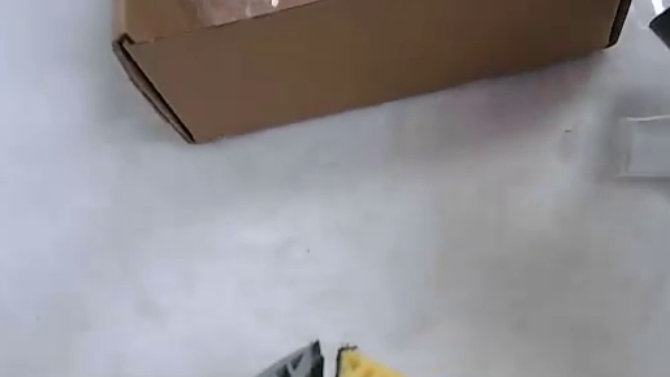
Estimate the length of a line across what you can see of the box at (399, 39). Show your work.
Real size ≈ 16.4 cm
Opposite edges: (113, 39), (617, 39)
Size in the image = 617 − 113 = 504 px
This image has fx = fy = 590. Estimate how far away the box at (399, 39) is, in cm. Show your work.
Depth = focal length × real size ÷ size in the image = 590 × 16.4 ÷ 504 = 19.2 cm
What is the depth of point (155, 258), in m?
0.20
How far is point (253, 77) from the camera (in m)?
0.19
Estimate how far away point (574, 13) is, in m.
0.19
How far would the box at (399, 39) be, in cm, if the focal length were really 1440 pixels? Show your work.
Depth = focal length × real size ÷ size in the image = 1440 × 16.4 ÷ 504 = 46.9 cm
